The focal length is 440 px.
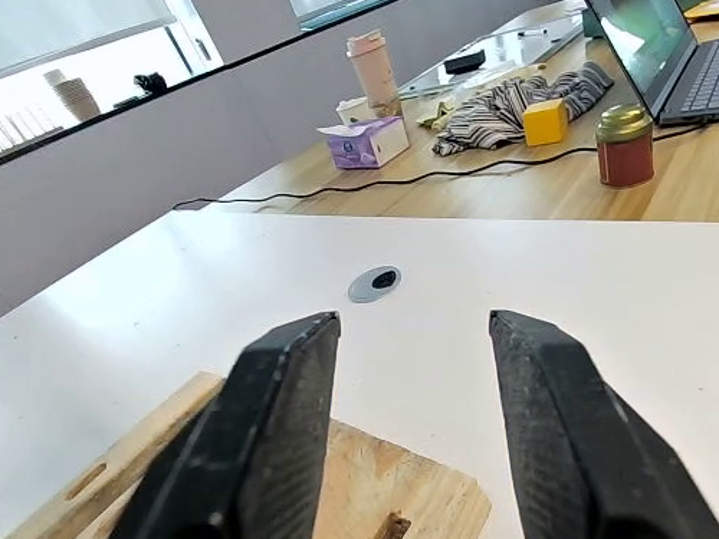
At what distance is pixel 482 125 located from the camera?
696 millimetres

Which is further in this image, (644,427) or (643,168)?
(643,168)

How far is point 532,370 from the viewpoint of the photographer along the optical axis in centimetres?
6.6

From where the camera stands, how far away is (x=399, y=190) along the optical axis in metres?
0.686

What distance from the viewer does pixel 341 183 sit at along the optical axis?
0.832 m

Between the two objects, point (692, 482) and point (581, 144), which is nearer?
point (692, 482)

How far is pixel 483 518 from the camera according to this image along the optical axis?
0.197 metres

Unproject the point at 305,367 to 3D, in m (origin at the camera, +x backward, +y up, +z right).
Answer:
(-0.075, -0.017, -0.009)

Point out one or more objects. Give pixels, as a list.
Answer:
- windows (55, 10)

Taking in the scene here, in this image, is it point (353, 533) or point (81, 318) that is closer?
point (353, 533)

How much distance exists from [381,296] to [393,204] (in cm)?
24.4

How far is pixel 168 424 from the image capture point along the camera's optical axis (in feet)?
1.155

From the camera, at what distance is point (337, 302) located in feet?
1.509

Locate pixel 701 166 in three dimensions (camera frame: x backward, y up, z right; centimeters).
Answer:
(-41.6, 10.5, 34.3)

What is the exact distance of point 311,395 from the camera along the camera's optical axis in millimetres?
76

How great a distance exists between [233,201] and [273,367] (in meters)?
0.974

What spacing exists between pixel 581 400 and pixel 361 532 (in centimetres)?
17.5

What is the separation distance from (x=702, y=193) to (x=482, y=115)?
1.265 feet
